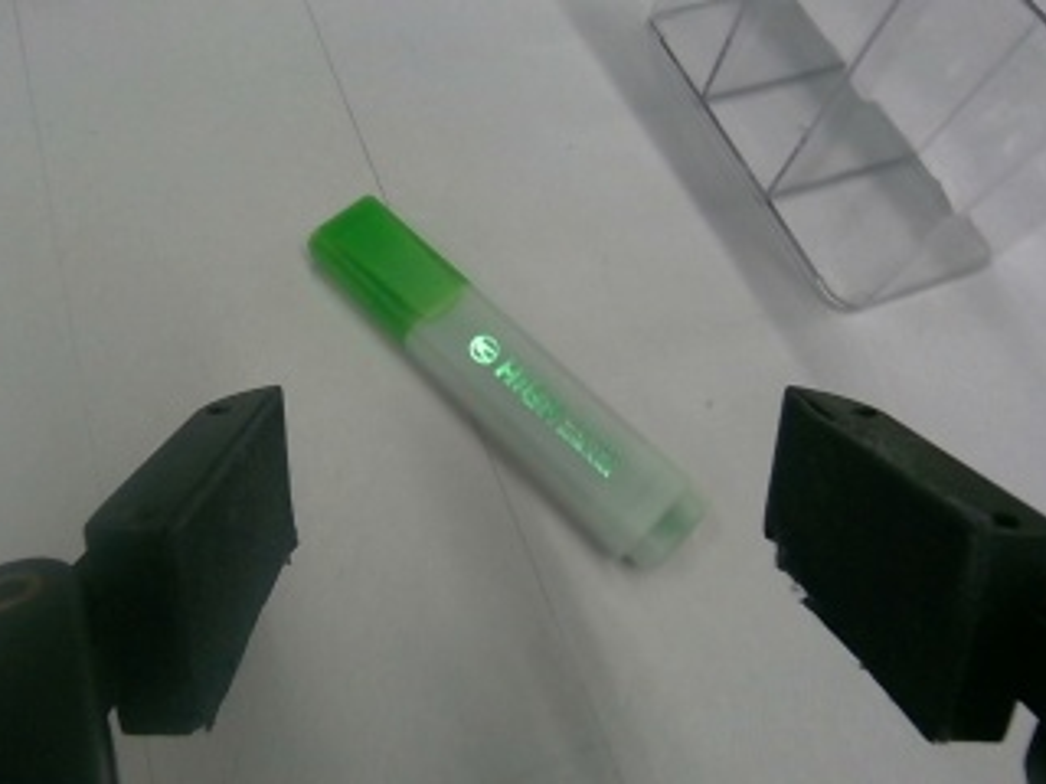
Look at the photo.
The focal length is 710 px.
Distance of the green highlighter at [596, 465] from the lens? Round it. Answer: 16cm.
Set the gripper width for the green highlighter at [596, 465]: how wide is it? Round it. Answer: 2cm.
